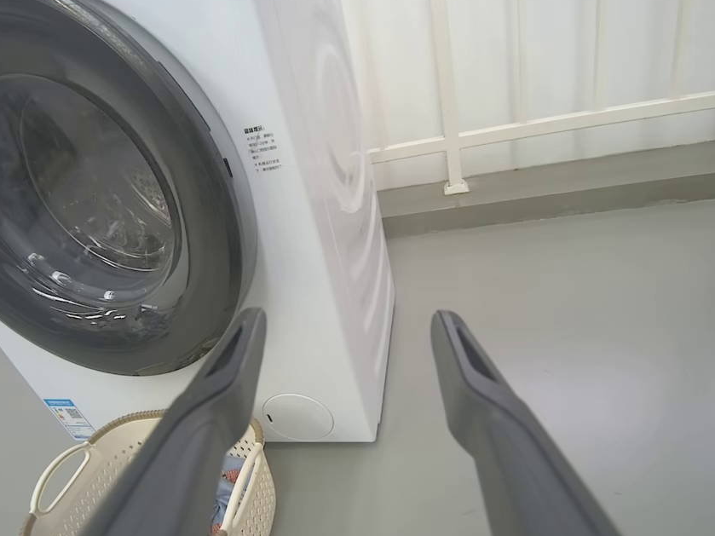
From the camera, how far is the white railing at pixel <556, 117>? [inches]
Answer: Around 42.3 in.
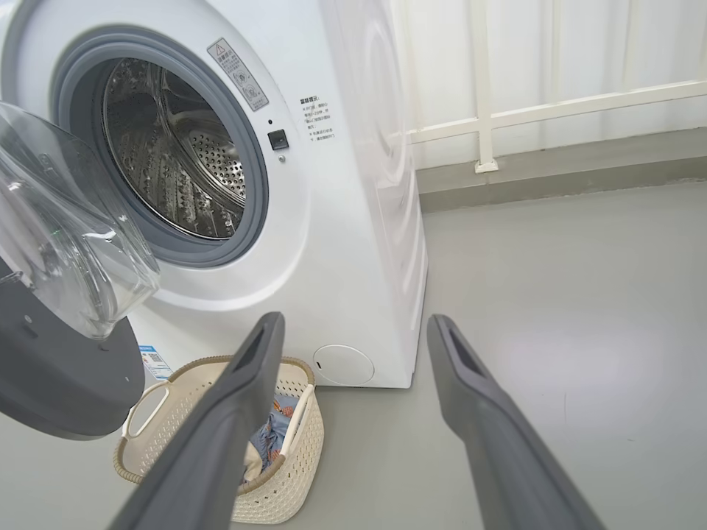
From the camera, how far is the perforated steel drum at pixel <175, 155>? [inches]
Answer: Around 25.8 in.
